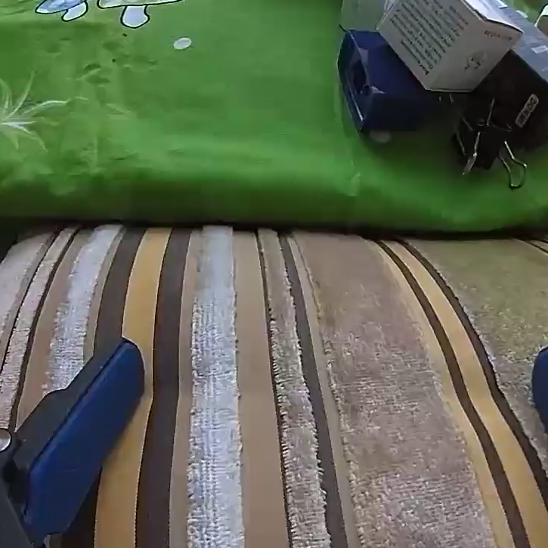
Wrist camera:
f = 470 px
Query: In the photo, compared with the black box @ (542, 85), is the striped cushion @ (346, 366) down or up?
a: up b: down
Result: b
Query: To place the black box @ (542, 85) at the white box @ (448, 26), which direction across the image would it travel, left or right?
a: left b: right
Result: a
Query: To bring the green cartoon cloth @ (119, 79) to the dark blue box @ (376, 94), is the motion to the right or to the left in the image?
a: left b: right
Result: b
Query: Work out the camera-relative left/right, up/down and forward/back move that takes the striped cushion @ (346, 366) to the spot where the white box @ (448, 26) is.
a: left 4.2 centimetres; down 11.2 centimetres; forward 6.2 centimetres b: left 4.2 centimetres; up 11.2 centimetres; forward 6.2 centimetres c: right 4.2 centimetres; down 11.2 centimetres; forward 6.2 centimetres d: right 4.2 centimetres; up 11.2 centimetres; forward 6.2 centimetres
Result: d
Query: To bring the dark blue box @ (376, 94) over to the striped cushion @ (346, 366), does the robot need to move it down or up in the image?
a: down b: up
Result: a
